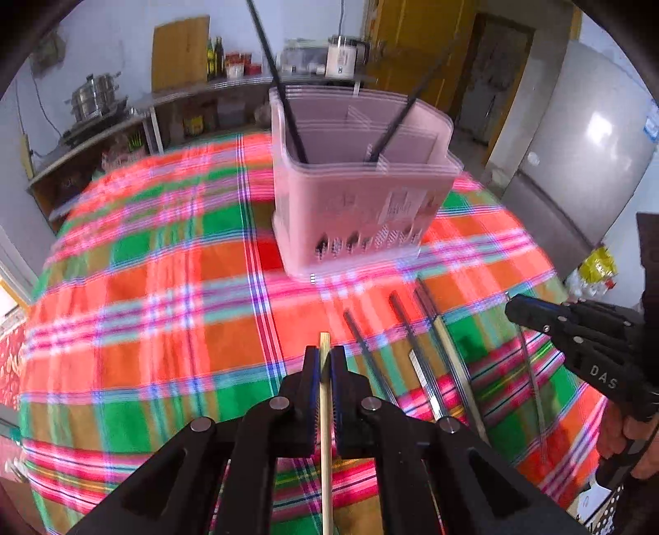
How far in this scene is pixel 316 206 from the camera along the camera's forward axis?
0.165m

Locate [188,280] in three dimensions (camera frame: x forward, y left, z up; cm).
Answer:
(20.7, 12.6, 0.6)

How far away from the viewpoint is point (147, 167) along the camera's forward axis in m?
0.338

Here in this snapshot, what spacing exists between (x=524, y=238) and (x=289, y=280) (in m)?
0.358

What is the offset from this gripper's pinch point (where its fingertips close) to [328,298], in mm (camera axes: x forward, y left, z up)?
(87, -2, 26)

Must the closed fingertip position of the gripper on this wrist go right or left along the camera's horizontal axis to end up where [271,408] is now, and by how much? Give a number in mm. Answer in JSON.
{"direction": "left", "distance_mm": 18}

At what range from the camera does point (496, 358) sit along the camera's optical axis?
0.198 meters

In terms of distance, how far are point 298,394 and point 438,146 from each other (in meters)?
0.230

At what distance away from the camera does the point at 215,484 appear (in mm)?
49

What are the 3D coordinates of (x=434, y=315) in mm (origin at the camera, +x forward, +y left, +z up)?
(219, -100, -25)

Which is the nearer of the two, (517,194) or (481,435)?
(481,435)

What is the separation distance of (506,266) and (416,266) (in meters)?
0.140

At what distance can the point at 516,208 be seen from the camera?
854 millimetres

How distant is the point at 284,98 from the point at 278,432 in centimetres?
18.2

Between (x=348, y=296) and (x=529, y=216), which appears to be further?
(x=529, y=216)

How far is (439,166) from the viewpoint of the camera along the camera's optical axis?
19.7 centimetres

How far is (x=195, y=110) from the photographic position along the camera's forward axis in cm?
99.1

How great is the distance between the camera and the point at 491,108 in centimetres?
246.1

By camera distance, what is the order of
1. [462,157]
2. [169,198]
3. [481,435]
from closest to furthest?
1. [481,435]
2. [169,198]
3. [462,157]

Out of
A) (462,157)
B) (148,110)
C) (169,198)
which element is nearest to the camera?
(169,198)

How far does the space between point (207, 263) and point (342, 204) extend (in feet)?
0.448

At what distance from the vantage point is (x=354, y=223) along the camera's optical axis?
0.632 ft

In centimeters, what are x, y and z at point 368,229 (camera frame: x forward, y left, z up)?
(20.5, -3.4, 4.9)

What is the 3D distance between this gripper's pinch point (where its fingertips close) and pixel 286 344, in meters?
0.067

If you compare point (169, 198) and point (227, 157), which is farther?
point (227, 157)

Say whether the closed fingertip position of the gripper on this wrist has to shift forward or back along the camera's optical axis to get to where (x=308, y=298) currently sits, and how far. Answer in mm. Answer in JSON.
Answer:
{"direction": "forward", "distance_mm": 85}

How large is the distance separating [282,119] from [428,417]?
0.782ft
